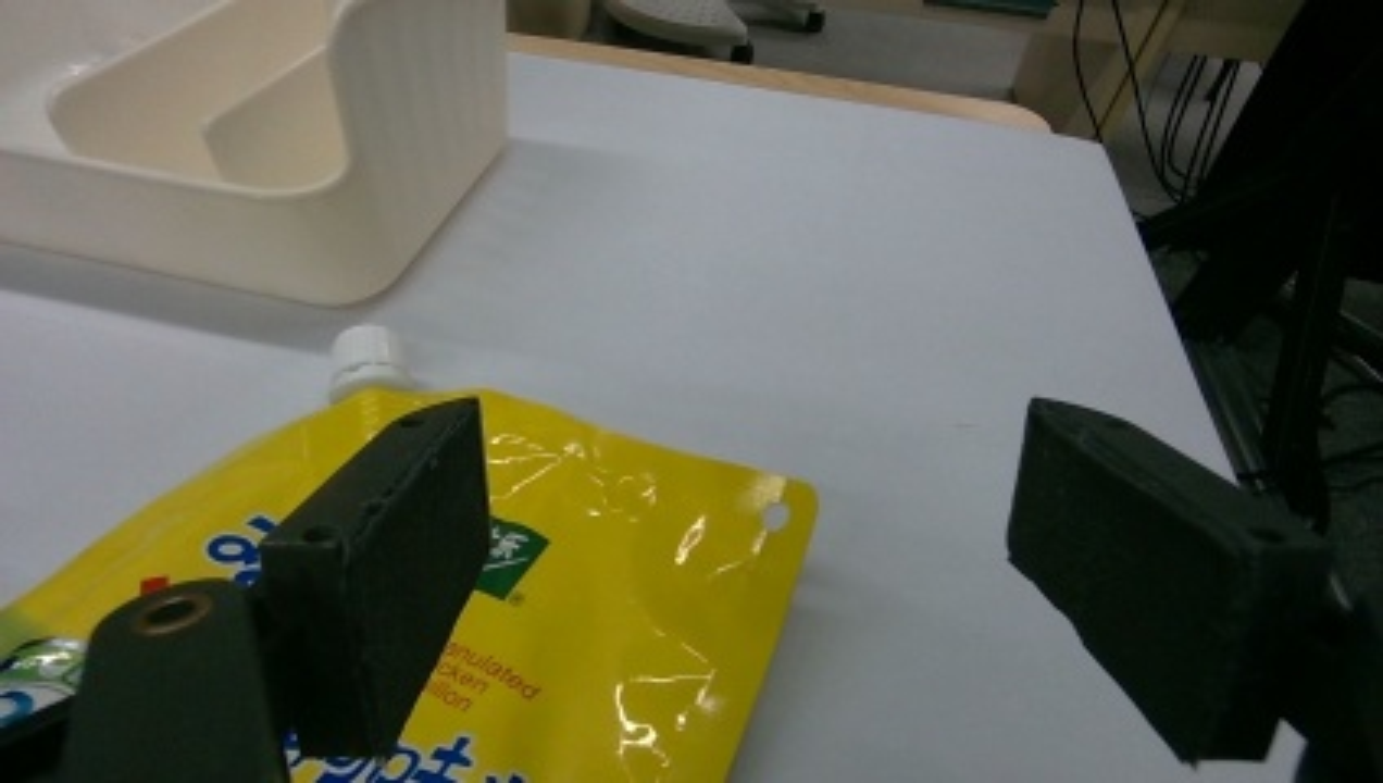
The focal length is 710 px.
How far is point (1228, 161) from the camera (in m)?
1.046
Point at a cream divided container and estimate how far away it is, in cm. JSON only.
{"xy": [252, 141], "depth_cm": 20.0}
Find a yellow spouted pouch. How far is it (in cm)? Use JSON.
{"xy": [592, 686], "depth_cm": 14.6}
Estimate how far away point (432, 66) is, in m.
0.220
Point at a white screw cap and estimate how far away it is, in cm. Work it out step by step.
Pixel: (366, 350)
Endpoints: (335, 365), (402, 353)
Apparent size = sqrt((402 - 335)^2 + (365 - 353)^2) = 68 px
Physical size: about 1.7 cm
Distance = focal length * physical size / apparent size = 710 * 1.7 / 68 = 17.8 cm
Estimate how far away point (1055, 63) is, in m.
1.487
